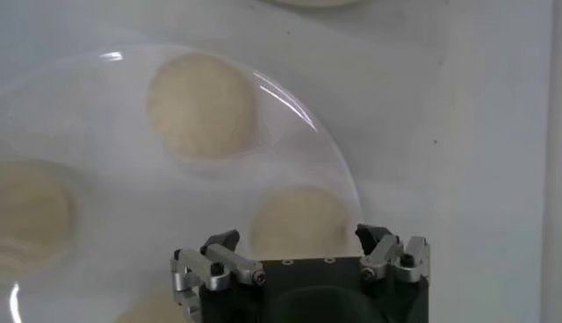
Q: Estimate the camera's range to the spot at pixel [12, 186].
A: 20.1 cm
Q: Estimate the camera's range to the spot at pixel [546, 167].
A: 34.5 cm
Q: Estimate the camera's range to the spot at pixel [484, 154].
A: 32.5 cm
Q: Estimate the camera's range to the spot at pixel [385, 153].
A: 29.4 cm
Q: Estimate the camera's range to the spot at pixel [165, 264].
A: 23.0 cm
Q: Estimate the camera's range to the spot at pixel [450, 66].
A: 32.8 cm
